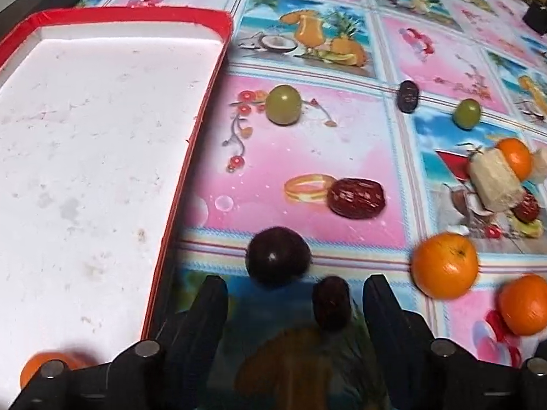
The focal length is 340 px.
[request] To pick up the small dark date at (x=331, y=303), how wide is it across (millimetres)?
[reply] roughly 18 mm
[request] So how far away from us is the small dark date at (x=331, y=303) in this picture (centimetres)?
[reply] The small dark date at (x=331, y=303) sits about 14.6 cm away.
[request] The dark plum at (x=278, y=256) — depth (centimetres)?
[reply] It's 14.6 cm away.
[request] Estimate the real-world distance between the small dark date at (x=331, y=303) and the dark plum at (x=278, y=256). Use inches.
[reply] I'd say 1.3 in.
